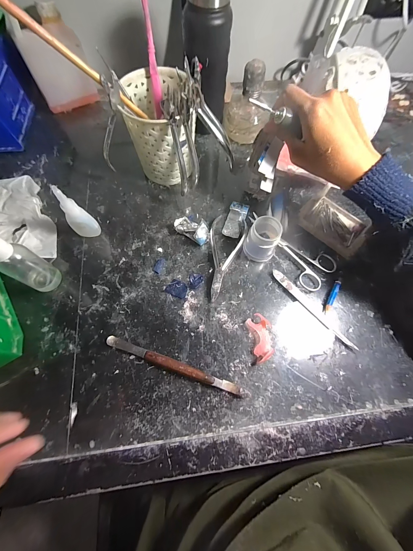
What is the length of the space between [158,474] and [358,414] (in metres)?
0.23

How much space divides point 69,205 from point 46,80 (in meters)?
0.28

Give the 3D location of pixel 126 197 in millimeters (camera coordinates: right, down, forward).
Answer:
(-124, -120, 358)

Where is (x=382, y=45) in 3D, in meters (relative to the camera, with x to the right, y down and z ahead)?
(0.351, -0.459, 0.462)

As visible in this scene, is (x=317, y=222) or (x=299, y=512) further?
(x=317, y=222)

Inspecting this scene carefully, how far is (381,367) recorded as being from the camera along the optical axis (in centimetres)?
27.7

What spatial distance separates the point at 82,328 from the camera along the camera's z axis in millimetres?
285

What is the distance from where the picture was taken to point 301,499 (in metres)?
0.23

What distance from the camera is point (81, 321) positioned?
0.29m

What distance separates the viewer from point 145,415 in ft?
0.83

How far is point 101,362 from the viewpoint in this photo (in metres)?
0.27

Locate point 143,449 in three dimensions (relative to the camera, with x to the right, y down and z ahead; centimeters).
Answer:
(-6.6, 18.2, 24.2)

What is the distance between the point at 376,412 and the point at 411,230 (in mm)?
201

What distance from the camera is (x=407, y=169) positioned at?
404 mm

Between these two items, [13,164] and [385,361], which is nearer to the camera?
[385,361]

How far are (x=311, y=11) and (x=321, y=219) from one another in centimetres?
39.0

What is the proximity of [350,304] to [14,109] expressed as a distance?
59.2cm

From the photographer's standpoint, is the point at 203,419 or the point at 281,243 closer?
the point at 203,419

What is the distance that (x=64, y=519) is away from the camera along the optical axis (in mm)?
822

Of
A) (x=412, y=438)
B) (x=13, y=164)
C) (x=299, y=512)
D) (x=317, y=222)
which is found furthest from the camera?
(x=13, y=164)

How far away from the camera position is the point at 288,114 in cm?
23.5

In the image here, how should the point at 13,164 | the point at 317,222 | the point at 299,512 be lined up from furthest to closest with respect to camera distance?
the point at 13,164, the point at 317,222, the point at 299,512

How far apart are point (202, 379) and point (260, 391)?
0.07 metres
